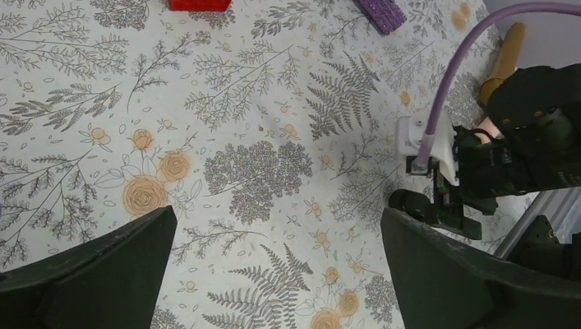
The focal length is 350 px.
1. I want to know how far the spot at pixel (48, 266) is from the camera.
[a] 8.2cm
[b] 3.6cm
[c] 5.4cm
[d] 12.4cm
a
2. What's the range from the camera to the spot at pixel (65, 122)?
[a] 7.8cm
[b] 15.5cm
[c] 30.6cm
c
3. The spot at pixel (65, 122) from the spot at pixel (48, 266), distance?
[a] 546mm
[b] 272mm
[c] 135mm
b
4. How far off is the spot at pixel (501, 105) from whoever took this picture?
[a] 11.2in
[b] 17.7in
a
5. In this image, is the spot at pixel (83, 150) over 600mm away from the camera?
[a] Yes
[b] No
b
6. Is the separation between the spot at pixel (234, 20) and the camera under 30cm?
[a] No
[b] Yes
a
